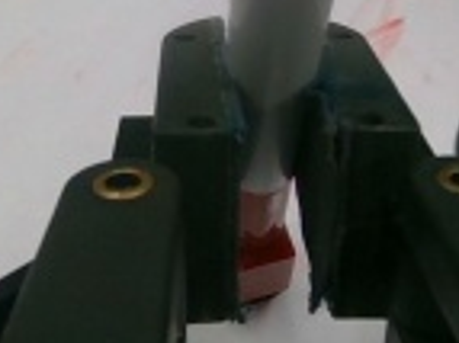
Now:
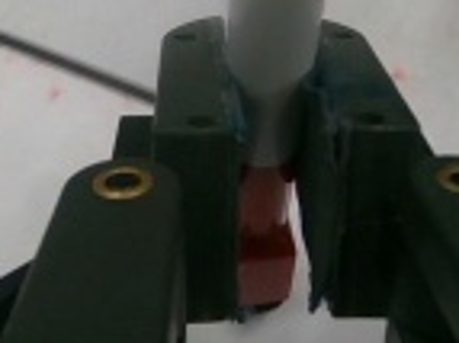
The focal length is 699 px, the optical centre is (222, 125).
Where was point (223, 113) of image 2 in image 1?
on the gripper
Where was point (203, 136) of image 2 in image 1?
on the gripper
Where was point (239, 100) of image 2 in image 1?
on the gripper
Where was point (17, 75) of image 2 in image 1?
out of view
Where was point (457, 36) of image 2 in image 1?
out of view
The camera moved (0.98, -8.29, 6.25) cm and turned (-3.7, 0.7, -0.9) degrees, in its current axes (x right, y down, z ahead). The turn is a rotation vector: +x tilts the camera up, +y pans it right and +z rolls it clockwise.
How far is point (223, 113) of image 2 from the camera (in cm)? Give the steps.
Same point in image 1: it moves with the camera, so can't triangulate
Depth by eye: about 8.3 cm
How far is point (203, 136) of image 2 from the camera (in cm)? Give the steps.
Same point in image 1: it moves with the camera, so can't triangulate
Depth by eye: about 8.0 cm
